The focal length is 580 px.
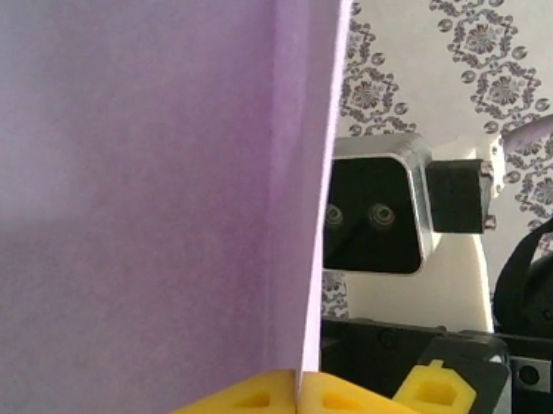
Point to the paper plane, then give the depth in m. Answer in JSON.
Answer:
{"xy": [52, 127], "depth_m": 0.119}

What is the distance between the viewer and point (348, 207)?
19.3cm

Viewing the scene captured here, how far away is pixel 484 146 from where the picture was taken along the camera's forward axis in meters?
0.194

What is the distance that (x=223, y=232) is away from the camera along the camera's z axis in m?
0.122

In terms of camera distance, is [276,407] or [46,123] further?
[46,123]

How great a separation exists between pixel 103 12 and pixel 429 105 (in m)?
0.547

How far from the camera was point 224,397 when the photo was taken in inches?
3.21

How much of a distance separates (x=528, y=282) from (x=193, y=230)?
17.7cm

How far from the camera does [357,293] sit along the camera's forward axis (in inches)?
8.35

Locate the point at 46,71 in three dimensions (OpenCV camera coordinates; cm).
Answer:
(-4.7, -2.8, 11.8)

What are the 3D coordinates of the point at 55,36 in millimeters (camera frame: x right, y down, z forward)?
(-45, -35, 118)

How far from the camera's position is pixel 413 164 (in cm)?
17.9

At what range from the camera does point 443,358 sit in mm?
166

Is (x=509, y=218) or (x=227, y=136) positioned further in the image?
(x=509, y=218)

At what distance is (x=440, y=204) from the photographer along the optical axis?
0.185m

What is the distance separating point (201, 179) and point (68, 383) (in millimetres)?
49

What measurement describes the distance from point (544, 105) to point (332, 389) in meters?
0.592

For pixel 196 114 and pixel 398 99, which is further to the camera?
pixel 398 99
